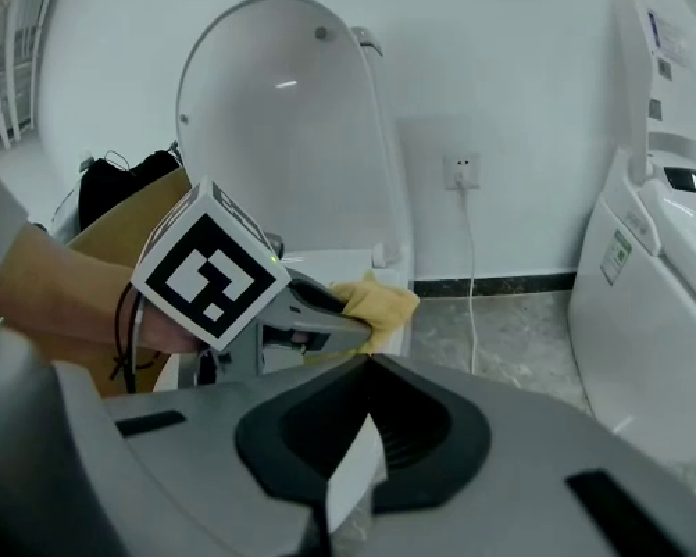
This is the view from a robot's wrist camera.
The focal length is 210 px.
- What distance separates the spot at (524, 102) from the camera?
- 249 millimeters
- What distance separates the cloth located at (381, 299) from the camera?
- 208 millimeters
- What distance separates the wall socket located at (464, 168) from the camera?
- 393 millimeters
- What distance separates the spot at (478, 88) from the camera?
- 268 millimeters
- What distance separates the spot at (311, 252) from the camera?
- 348 millimeters
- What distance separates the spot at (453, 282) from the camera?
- 635 millimeters
